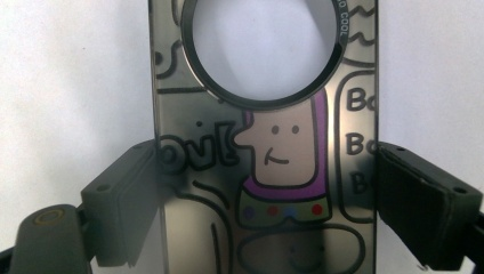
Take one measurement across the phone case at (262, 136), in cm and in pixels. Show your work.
Actual span ≈ 6.7 cm
Endpoints: (156, 136), (376, 136)
Span in the image = 376 - 156 = 220 px
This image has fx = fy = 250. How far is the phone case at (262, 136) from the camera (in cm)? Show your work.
Distance from the camera = focal length × actual span / span in the image = 250 × 6.7 / 220 = 7.6 cm
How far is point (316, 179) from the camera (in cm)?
7.6
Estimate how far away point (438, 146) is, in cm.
9.6
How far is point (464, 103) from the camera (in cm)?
9.4
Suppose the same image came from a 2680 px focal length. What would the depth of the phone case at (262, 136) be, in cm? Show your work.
Distance from the camera = focal length × actual span / span in the image = 2680 × 6.7 / 220 = 81.6 cm
